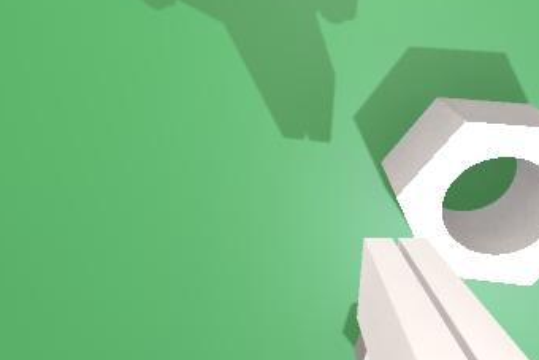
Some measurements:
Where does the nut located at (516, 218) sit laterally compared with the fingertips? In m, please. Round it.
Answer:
0.04 right
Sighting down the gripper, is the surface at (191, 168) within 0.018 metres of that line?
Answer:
no
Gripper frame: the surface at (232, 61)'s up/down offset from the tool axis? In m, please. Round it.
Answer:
0.04 up
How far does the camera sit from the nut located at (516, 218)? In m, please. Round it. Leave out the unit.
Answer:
0.11
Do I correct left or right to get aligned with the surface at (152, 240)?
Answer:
left
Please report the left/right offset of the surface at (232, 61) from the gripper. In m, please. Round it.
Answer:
0.03 left
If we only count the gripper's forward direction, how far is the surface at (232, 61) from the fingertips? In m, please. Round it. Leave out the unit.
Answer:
0.04
